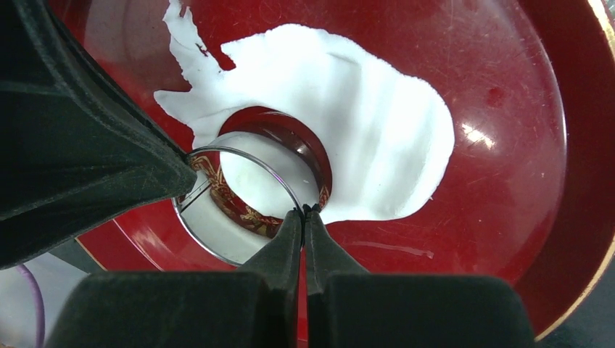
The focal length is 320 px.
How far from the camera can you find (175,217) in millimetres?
215

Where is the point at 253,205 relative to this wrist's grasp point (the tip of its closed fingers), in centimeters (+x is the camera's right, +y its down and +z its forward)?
(-2.2, -0.2, 2.5)

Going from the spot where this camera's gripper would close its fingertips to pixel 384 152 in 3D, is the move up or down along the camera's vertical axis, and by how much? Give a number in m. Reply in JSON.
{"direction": "up", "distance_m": 0.029}

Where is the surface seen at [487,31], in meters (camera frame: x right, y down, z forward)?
(0.064, -0.052, 0.110)

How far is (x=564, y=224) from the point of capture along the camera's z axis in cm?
13.5

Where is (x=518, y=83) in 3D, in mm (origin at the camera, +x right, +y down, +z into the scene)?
(78, -35, 115)

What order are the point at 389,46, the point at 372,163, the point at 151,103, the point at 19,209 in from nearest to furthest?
the point at 19,209 < the point at 389,46 < the point at 372,163 < the point at 151,103

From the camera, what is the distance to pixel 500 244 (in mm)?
153

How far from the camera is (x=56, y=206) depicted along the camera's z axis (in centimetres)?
10.4

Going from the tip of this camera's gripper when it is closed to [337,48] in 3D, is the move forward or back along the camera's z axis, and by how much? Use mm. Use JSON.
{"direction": "back", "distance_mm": 21}

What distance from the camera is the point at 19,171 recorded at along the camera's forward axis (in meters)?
0.087

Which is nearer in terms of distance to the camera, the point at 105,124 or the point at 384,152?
the point at 105,124

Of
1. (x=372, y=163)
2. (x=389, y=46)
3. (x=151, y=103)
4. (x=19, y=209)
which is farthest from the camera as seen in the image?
(x=151, y=103)

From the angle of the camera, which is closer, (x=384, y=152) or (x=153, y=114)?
(x=384, y=152)

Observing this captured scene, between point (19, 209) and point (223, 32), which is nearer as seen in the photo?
point (19, 209)

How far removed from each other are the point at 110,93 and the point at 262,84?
0.064 metres

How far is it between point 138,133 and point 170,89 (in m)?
0.070

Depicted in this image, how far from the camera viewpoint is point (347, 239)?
0.179m

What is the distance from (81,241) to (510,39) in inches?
10.51

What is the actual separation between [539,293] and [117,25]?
0.804 feet

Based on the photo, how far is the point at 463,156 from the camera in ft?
0.444

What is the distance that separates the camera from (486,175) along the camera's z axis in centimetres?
13.7

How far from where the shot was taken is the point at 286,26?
130 millimetres

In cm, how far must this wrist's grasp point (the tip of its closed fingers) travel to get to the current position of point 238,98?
6.2

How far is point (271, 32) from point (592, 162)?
13.6 centimetres

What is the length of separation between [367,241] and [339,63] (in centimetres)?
9.7

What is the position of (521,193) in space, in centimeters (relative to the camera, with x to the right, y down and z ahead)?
(9.4, 0.7, 13.6)
